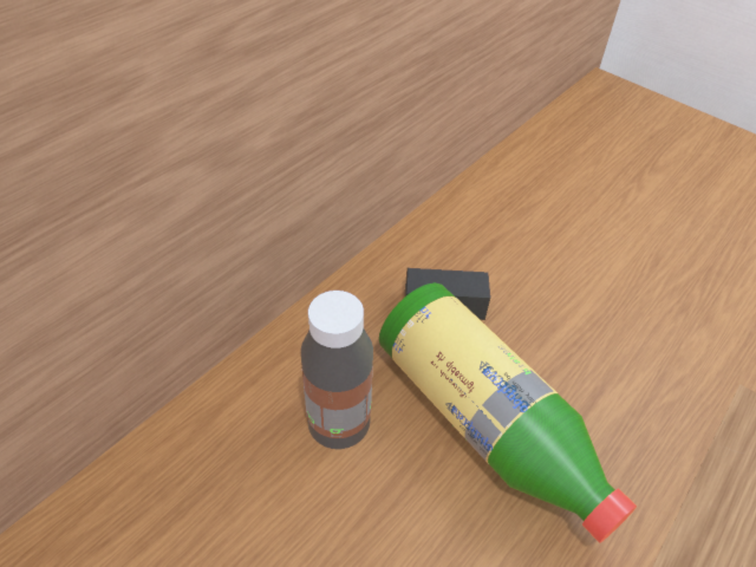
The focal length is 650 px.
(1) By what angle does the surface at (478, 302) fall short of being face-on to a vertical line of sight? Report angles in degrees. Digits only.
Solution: 89
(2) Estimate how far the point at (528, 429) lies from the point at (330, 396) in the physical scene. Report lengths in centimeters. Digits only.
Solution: 12
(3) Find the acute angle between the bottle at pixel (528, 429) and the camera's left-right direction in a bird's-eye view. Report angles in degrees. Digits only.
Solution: 53
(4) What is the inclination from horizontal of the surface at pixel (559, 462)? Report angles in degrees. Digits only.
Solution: 37
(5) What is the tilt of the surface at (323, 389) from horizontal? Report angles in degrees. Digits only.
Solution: 90
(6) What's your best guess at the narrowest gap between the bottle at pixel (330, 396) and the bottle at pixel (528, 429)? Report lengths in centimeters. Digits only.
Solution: 3
